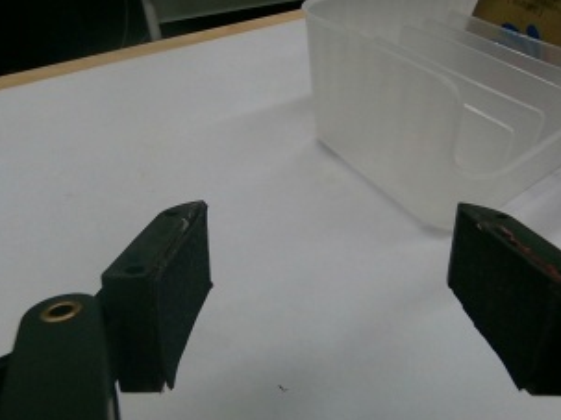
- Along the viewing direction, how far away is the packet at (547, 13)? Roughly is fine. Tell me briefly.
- Looking through the camera, the packet at (547, 13) is about 28 centimeters away.
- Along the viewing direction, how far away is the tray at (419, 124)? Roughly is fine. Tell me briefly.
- Looking through the camera, the tray at (419, 124) is about 19 centimeters away.
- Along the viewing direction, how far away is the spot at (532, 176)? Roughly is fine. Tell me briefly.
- Looking through the camera, the spot at (532, 176) is about 23 centimeters away.
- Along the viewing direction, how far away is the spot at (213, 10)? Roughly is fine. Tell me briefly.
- Looking through the camera, the spot at (213, 10) is about 167 centimeters away.
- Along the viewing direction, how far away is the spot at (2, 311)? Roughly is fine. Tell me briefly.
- Looking through the camera, the spot at (2, 311) is about 20 centimeters away.
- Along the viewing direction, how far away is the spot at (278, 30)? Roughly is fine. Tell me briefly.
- Looking through the camera, the spot at (278, 30) is about 44 centimeters away.
